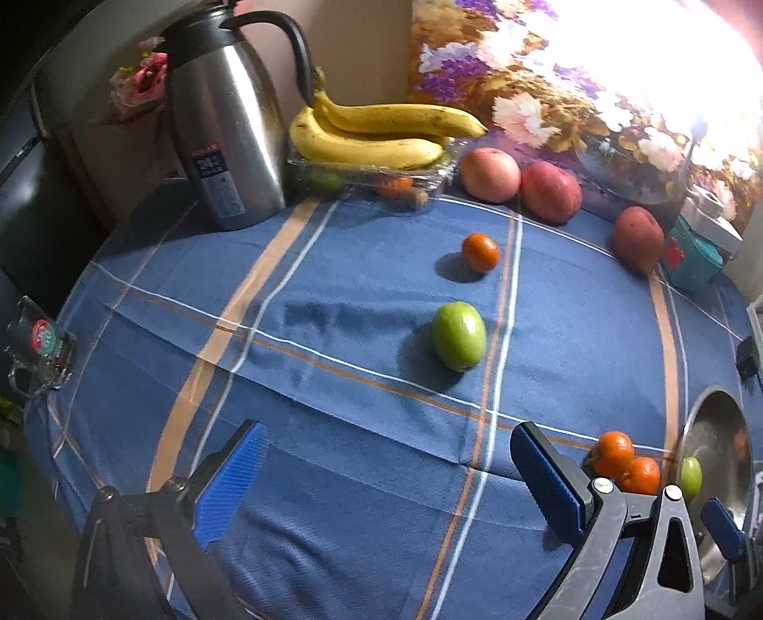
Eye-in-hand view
(1) Determine whether the green fruit at (459, 336) is narrower than 0.07 m. Answer yes or no.
Solution: Yes.
(2) Estimate depth: the small orange at (480, 253). In m, please.
Solution: Along the camera's viewing axis, the small orange at (480, 253) is 0.236 m out.
